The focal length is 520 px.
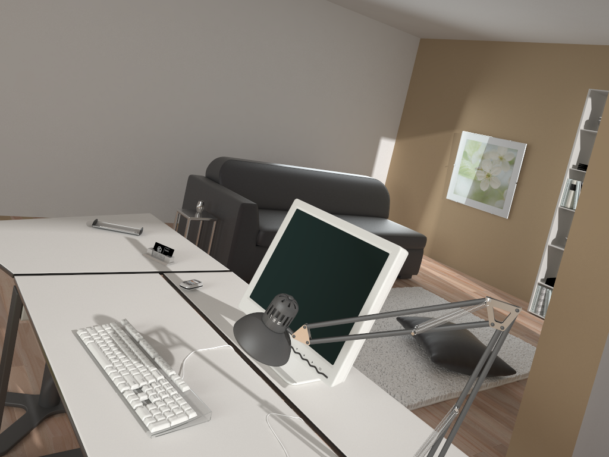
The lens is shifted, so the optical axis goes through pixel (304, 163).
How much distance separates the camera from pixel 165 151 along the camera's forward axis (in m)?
5.06

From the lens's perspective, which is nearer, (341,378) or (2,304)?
(341,378)

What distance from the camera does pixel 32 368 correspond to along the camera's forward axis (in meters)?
2.37

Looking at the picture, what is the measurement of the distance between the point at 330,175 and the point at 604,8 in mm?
2693

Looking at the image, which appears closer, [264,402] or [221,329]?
[264,402]

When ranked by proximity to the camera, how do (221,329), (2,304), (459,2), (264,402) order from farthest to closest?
(459,2) > (2,304) > (221,329) > (264,402)

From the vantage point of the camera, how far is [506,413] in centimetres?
293

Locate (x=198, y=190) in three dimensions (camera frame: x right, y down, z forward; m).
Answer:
(-0.87, 0.22, 4.29)

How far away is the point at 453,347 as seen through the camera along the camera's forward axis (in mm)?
3196

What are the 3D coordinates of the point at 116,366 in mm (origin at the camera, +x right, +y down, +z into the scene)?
(-450, 486, 1256)

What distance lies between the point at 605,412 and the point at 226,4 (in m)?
4.39

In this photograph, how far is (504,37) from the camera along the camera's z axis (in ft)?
18.5

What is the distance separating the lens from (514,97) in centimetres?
567

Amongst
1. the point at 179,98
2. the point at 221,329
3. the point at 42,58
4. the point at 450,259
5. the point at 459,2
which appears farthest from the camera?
the point at 450,259

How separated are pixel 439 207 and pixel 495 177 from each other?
32.6 inches

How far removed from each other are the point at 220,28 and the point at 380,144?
2.67 meters

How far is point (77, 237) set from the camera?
2.14 m

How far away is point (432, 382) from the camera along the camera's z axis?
119 inches

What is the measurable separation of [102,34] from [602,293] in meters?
4.12

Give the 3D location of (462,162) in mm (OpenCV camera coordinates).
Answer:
(1828, -18, 6058)

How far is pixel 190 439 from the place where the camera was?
108 centimetres

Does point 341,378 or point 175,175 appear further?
point 175,175

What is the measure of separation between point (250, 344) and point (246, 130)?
4.56m
